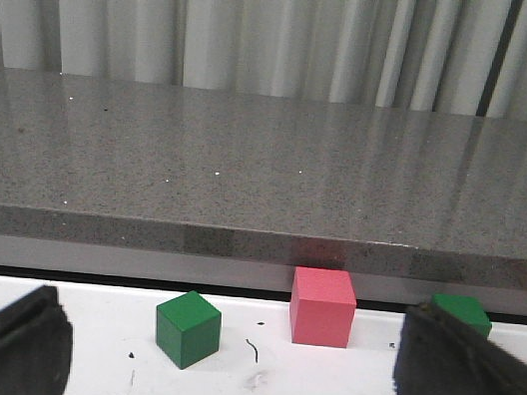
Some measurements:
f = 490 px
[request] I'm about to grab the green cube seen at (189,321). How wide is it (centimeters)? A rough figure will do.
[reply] Around 7 centimeters.
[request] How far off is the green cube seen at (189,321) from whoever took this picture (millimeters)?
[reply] Around 471 millimeters.
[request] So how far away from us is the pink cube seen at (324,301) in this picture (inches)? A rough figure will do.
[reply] Around 20 inches.
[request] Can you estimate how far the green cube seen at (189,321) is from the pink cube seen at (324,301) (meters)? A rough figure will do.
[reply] Around 0.14 meters.
